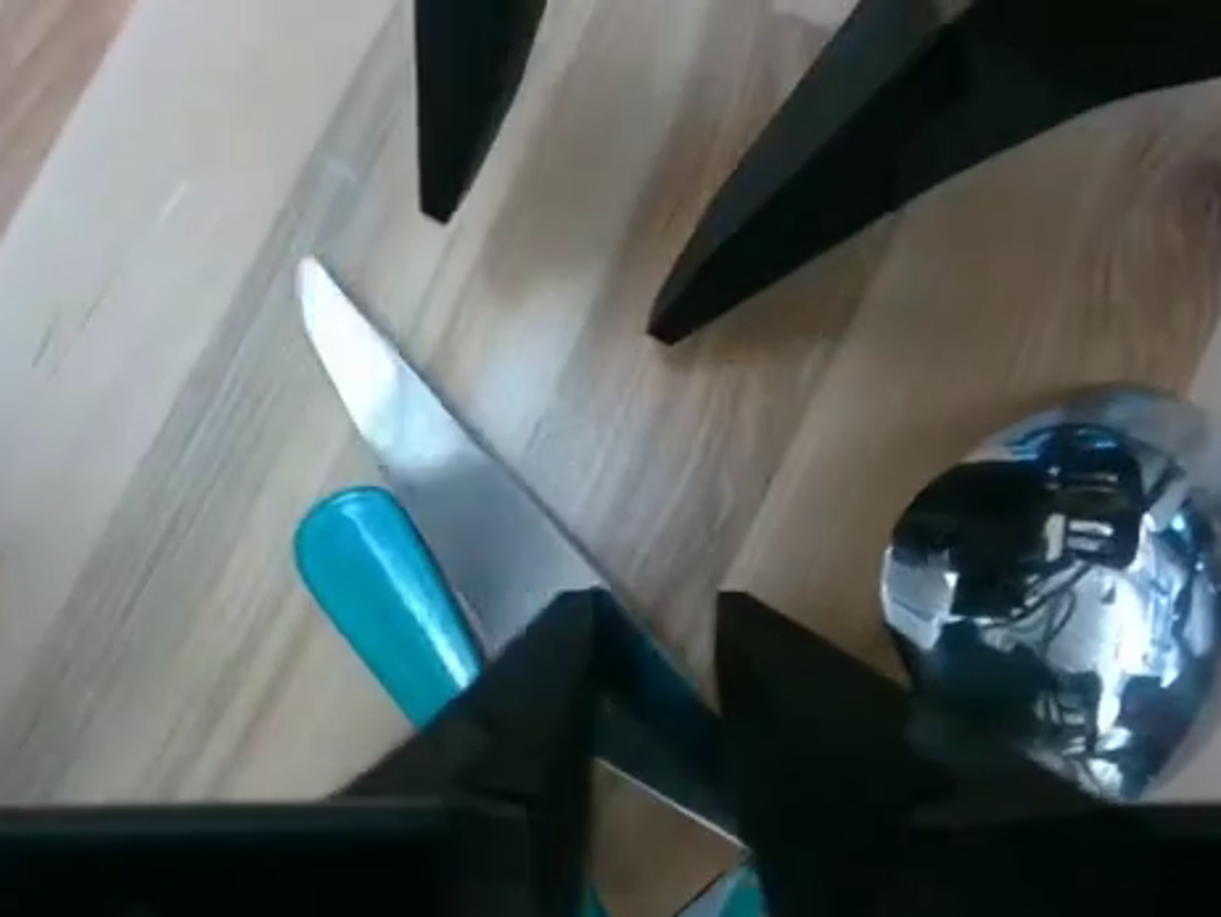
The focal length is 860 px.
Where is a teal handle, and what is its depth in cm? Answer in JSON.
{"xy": [376, 585], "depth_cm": 11.9}
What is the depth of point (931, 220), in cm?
11.5
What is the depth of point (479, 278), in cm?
12.5
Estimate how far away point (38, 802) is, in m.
0.126
